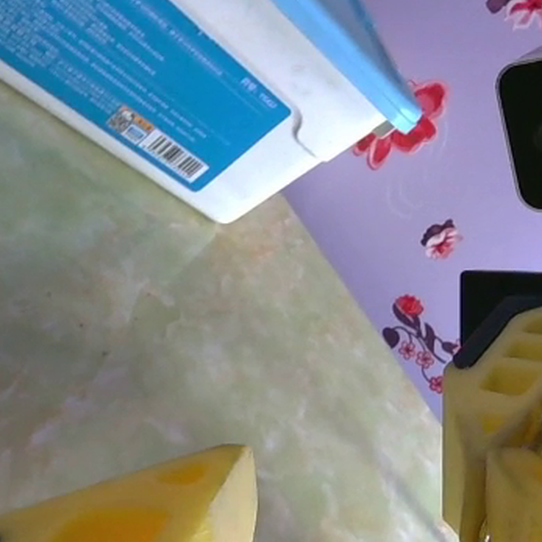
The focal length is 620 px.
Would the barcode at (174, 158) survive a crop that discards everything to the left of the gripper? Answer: no
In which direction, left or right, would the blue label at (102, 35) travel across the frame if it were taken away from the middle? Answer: left
